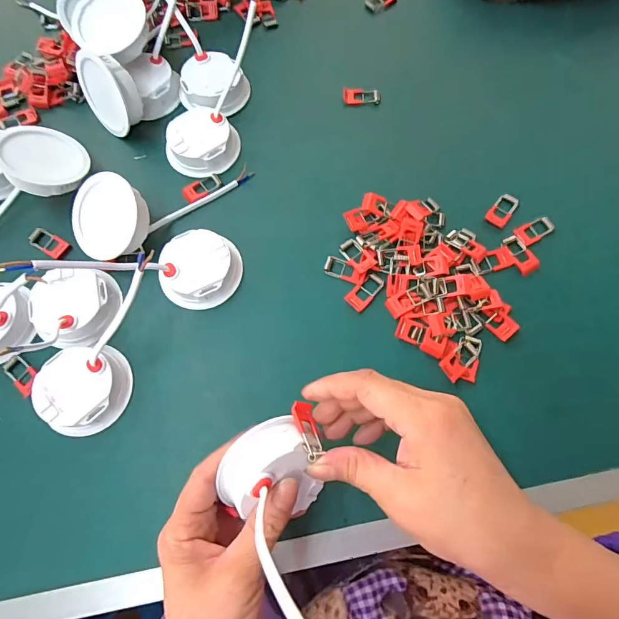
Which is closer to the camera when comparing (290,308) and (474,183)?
(290,308)

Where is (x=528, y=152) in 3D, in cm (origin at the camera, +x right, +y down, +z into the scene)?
(22.1, -15.9, 39.4)

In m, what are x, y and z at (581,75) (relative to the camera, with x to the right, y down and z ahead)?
(0.294, -0.253, 0.422)

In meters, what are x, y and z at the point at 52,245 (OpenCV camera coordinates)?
(-0.238, -0.059, 0.360)

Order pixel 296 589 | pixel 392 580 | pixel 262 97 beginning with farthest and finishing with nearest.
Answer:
pixel 262 97 → pixel 296 589 → pixel 392 580

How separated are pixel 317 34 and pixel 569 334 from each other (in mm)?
416

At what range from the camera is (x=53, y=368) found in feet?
0.984

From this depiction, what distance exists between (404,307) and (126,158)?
309 millimetres

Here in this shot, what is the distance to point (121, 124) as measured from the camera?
1.249 ft

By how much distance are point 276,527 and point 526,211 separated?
0.341 metres

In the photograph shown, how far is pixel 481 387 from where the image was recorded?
314mm

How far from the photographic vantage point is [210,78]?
394 mm

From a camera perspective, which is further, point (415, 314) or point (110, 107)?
point (110, 107)

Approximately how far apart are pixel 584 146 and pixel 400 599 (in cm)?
45.6

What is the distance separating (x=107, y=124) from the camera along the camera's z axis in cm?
39.9

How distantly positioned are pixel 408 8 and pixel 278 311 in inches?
15.95

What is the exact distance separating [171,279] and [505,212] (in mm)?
307

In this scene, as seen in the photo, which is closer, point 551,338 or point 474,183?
point 551,338

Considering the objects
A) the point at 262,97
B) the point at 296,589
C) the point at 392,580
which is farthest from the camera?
the point at 262,97

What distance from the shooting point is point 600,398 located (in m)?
0.310

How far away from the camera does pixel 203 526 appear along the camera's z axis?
0.754ft

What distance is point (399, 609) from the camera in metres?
0.310

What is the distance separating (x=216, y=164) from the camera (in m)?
0.376
